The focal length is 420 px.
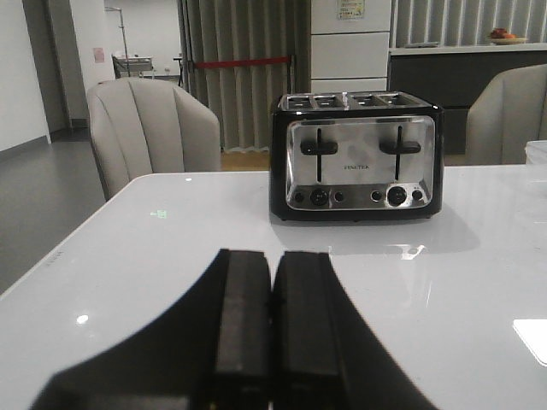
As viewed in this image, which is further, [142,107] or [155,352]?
[142,107]

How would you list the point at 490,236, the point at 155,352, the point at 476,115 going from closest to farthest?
the point at 155,352, the point at 490,236, the point at 476,115

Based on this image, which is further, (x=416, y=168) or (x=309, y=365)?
(x=416, y=168)

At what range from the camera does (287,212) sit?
637 millimetres

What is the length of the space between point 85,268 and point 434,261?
44.2 cm

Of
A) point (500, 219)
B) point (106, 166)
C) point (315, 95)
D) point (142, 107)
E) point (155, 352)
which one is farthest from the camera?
point (142, 107)

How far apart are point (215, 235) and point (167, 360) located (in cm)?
56.1

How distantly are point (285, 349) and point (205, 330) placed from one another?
15 millimetres

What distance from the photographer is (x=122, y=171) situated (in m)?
1.496

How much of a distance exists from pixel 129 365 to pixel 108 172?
147.8cm

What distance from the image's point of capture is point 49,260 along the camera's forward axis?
1.860 feet

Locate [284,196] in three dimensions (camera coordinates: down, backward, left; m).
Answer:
(0.016, -0.632, -0.015)

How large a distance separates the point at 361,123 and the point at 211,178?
1.287 ft

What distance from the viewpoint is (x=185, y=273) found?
516 mm

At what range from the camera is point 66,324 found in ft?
1.411

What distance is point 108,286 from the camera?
49.4 cm

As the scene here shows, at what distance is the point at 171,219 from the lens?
0.684 metres

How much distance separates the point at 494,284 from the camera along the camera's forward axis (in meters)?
0.469

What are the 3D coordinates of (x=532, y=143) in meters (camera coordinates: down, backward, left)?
(-0.080, -0.786, -0.480)

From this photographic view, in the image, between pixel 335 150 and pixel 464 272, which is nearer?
pixel 464 272

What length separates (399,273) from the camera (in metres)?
0.498

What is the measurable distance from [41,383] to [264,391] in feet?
1.209

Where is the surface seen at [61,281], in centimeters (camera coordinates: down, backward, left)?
(11.6, -51.2, 25.8)
